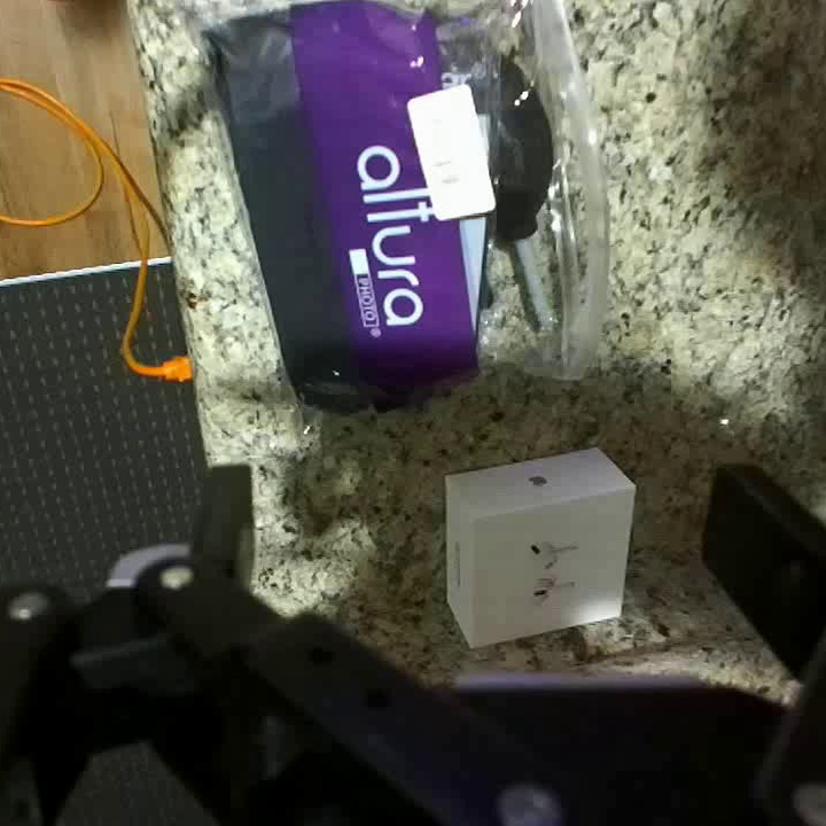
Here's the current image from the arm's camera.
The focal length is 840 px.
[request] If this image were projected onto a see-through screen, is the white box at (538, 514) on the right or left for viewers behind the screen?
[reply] Left
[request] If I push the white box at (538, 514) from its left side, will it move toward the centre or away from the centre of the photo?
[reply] Away from the centre
